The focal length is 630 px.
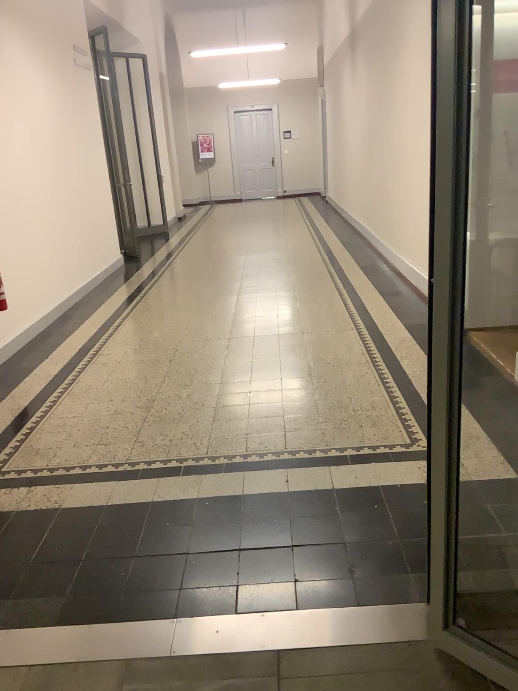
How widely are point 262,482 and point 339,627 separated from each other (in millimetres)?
962

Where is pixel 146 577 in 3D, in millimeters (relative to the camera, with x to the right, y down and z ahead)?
(-398, 825, 2233)

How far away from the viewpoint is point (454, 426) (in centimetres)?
160

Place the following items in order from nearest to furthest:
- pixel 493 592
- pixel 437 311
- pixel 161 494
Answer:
pixel 437 311 < pixel 493 592 < pixel 161 494

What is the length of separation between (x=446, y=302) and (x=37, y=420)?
9.41 ft

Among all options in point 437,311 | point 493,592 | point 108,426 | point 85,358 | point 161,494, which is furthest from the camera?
point 85,358

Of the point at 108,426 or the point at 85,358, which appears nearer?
the point at 108,426

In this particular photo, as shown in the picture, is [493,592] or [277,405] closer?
[493,592]

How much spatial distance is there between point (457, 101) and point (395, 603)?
59.2 inches

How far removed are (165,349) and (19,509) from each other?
2.15m

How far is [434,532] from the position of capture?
1.71m

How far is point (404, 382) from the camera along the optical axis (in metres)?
3.79

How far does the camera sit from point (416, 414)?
3.38m

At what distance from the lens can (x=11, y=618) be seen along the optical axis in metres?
2.09

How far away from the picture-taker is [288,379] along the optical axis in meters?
4.01

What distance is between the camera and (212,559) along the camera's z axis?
231 centimetres

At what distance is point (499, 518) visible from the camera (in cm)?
165

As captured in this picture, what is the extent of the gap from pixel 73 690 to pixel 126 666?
0.16 meters

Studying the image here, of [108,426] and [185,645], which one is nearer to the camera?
[185,645]

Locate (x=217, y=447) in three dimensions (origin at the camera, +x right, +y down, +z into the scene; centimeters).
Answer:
(-21, 51, 317)

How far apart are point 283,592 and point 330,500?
0.61 meters

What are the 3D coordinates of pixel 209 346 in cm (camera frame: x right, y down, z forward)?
(-38, 1, 476)

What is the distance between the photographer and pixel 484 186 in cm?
444
